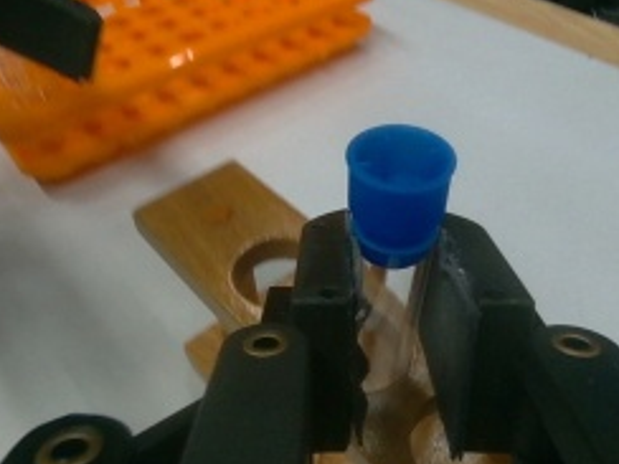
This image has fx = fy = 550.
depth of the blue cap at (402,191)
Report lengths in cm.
The camera is 6.7 cm from the blue cap at (402,191).
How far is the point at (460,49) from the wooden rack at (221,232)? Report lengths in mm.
~292 mm
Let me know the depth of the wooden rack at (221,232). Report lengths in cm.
I'd say 14.9 cm.
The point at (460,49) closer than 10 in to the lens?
no
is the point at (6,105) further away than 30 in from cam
no
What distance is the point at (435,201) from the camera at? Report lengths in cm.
6.9 cm, roughly.
